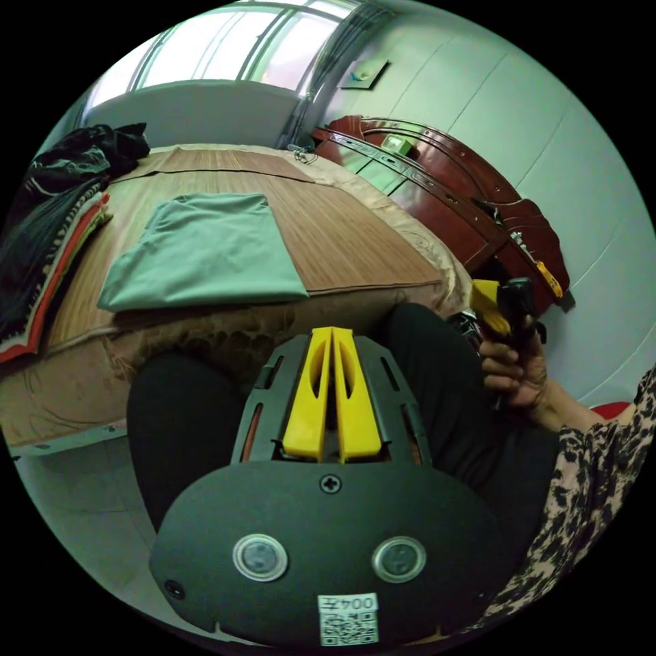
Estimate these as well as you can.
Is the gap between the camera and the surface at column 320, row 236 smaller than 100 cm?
Yep
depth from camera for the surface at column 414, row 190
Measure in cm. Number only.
101.0
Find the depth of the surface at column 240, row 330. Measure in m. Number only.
0.315
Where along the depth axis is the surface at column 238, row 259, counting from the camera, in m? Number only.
0.348
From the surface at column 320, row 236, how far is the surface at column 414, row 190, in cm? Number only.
99.9
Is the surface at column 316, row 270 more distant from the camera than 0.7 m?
Nope
